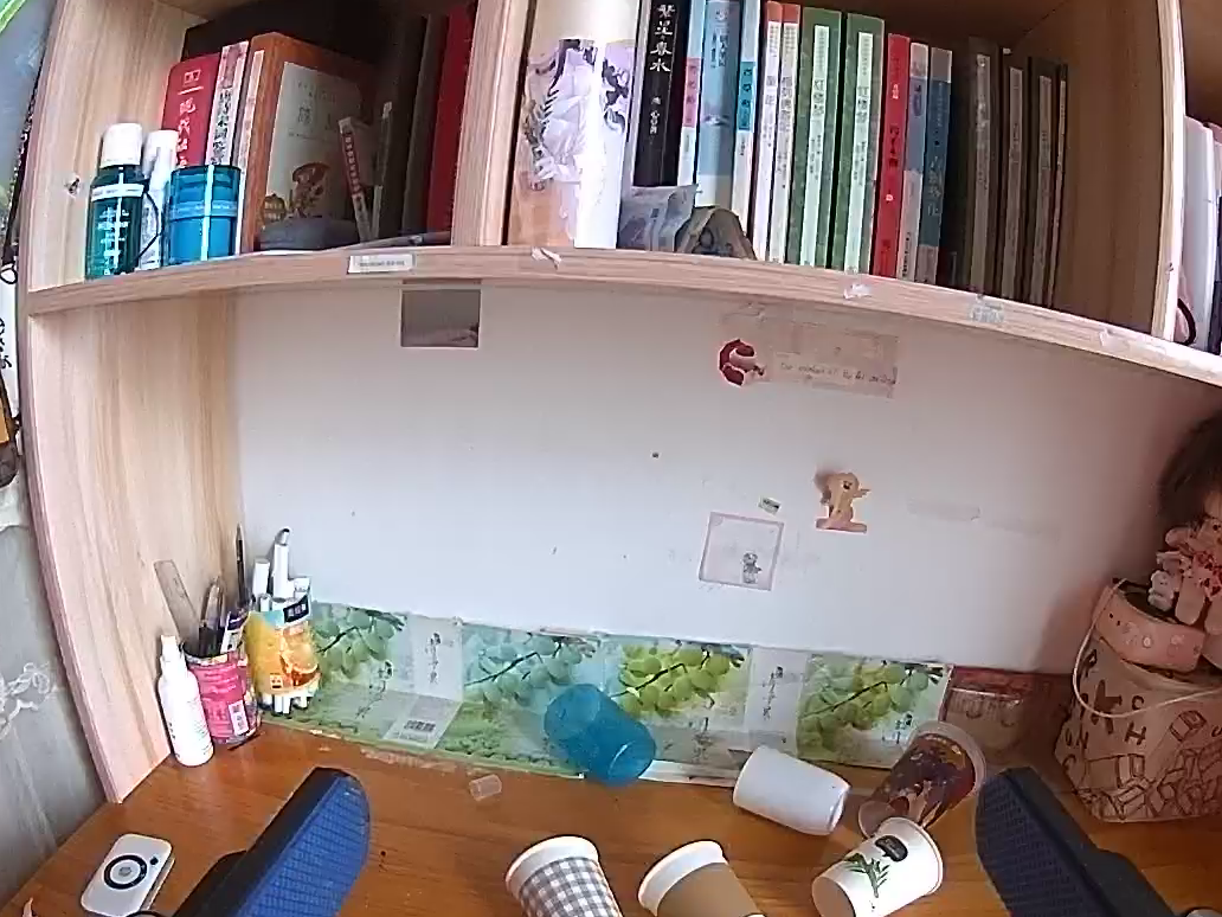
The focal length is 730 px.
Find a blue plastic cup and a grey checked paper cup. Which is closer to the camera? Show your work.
Blue plastic cup: at (598, 736), depth ≈ 71.1 cm
Grey checked paper cup: at (566, 902), depth ≈ 48.4 cm
Compare the depths: 48.4 < 71.1
Answer: grey checked paper cup
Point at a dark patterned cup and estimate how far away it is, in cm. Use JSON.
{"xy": [931, 778], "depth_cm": 63.1}
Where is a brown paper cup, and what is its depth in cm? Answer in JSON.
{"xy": [706, 908], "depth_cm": 48.8}
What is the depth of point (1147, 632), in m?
0.63
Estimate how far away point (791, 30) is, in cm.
42.3
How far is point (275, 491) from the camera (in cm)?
76.5
